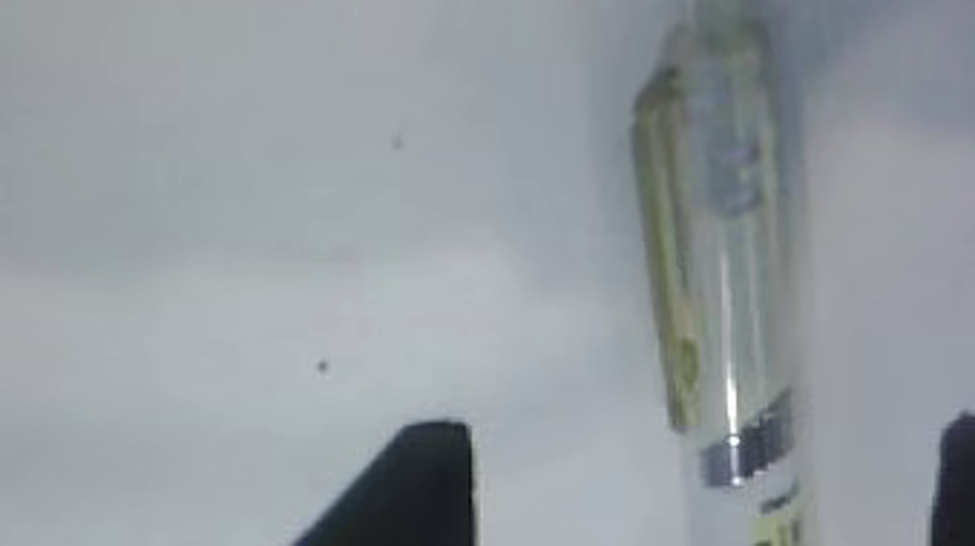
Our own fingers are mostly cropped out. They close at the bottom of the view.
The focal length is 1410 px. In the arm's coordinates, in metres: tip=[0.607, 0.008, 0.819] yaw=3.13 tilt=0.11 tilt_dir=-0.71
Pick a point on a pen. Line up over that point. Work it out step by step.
Pen: pixel (706, 116)
Spot straight below the gripper: (726, 346)
Error right in the image ≈ -0.002 m
Error up in the image ≈ 0.026 m
Image right, in the arm's axes = (cos(yaw), sin(yaw)) = (cos(3.13), sin(3.13)) = (-1.000, 0.012)
Image up, in the arm's axes = (-sin(yaw), cos(yaw)) = (-0.012, -1.000)
Move = error right * image right + error up * image up = -0.002 * (-1.000, 0.012) + 0.026 * (-0.012, -1.000) = (0.002, -0.026) m
New position = tip + move = (0.607, 0.008) + (0.002, -0.026) = (0.609, -0.018) m
Length of the move = sqrt(0.002^2 + (-0.026)^2) = 0.026 m
Lined up before moving (within 0.02 m)? 0.026 >= 0.02, so no
